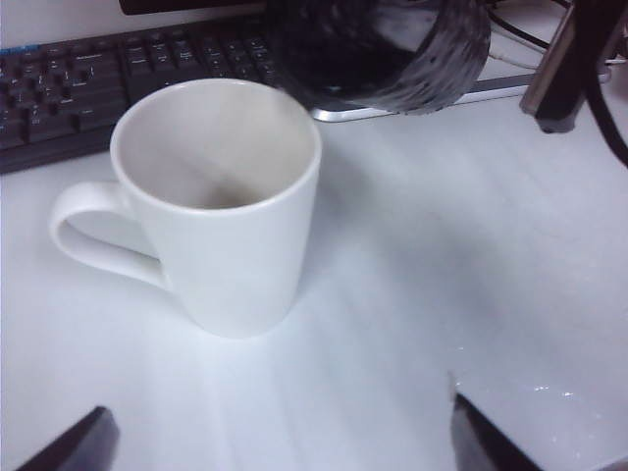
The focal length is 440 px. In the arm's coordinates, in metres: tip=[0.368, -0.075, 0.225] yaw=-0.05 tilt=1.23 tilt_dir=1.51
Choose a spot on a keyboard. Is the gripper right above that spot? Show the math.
Keyboard: at (70, 87)
Spot straight below the gripper: below the image
Offset right in the image ≈ -0.186 m
Offset up in the image ≈ 0.278 m
Image right, in the arm's axes = (cos(yaw), sin(yaw)) = (cos(-0.05), sin(-0.05)) = (0.999, -0.050)
Image up, in the arm's axes = (-sin(yaw), cos(yaw)) = (0.050, 0.999)
Move = offset right · image right + offset up · image up = -0.186 · (0.999, -0.050) + 0.278 · (0.050, 0.999) = (-0.172, 0.287) m
New position = tip + move = (0.368, -0.075) + (-0.172, 0.287) = (0.196, 0.212) m
Distance to move = √((-0.172)² + 0.287²) = 0.335 m
Lined up (within 0.02 m)? 0.335 ≥ 0.02, so no
